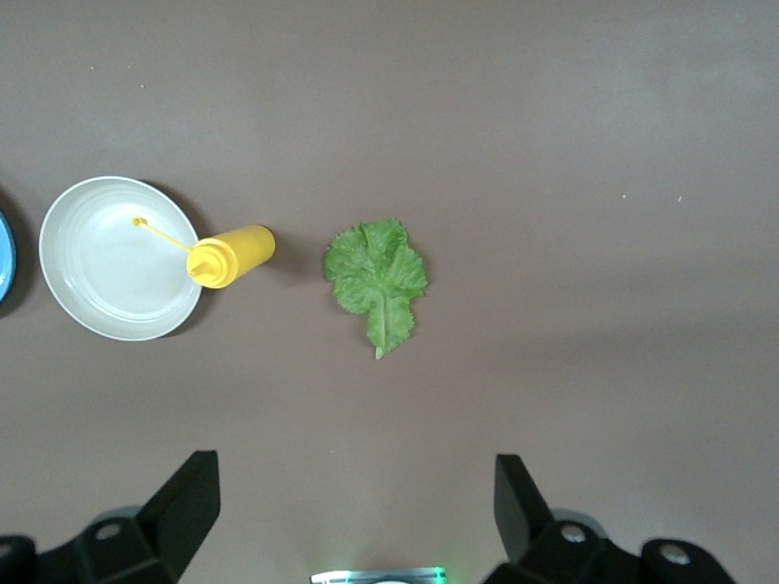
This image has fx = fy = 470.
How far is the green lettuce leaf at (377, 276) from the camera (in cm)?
57.0
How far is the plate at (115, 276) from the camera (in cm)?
57.4
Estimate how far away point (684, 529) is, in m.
0.646
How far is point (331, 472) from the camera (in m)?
0.642
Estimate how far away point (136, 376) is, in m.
0.618
